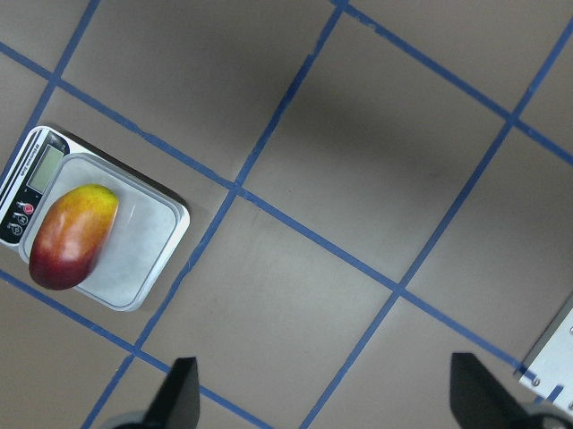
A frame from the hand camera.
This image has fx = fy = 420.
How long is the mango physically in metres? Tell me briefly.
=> Roughly 0.113 metres.
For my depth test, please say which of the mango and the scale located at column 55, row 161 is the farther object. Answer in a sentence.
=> The scale is the more distant one.
